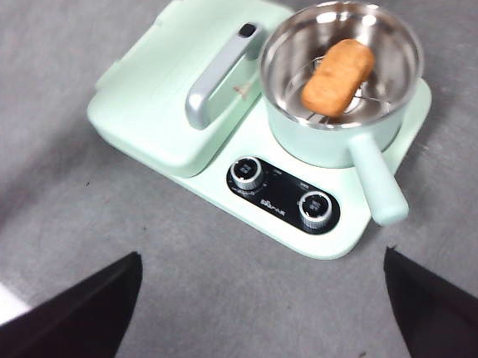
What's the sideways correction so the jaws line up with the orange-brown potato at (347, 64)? right: 8.3 cm
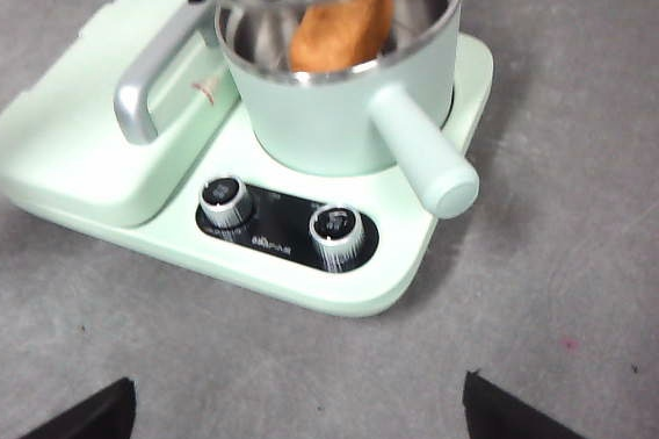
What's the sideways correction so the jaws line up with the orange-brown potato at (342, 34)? right: 2.8 cm
